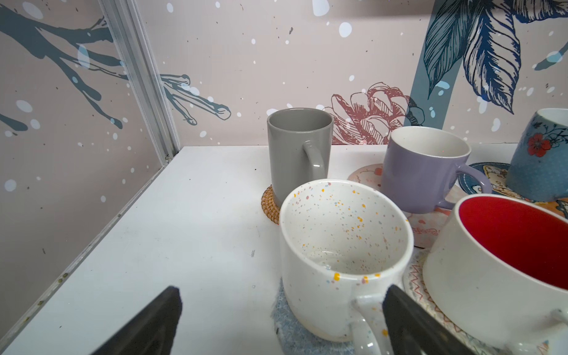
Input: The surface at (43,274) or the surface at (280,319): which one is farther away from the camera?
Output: the surface at (43,274)
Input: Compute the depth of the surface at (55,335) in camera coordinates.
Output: about 181 millimeters
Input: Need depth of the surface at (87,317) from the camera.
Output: about 193 millimeters
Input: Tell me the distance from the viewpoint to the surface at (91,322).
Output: about 189 millimeters
